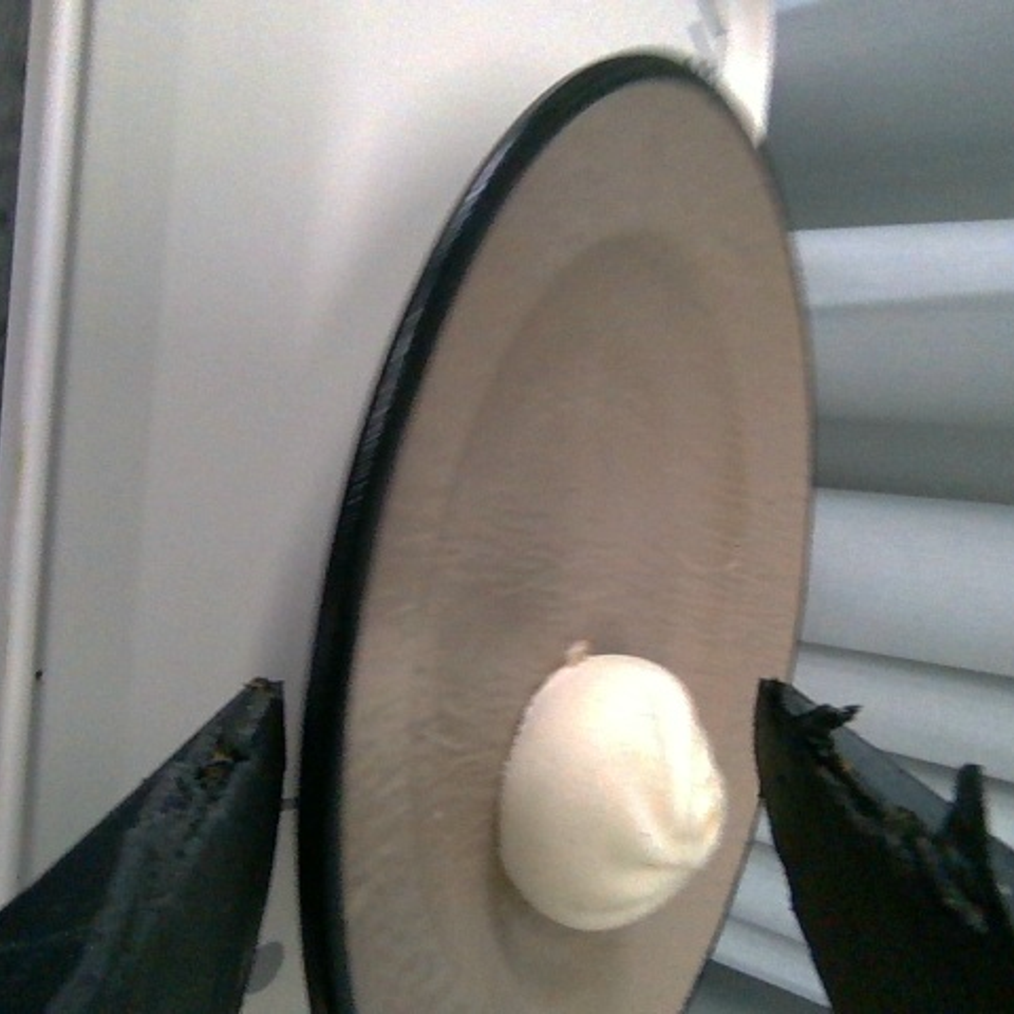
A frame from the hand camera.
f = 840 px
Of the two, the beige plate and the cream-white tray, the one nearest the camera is the cream-white tray.
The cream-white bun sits 16.1 cm from the camera.
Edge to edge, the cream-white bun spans 4.7 cm.
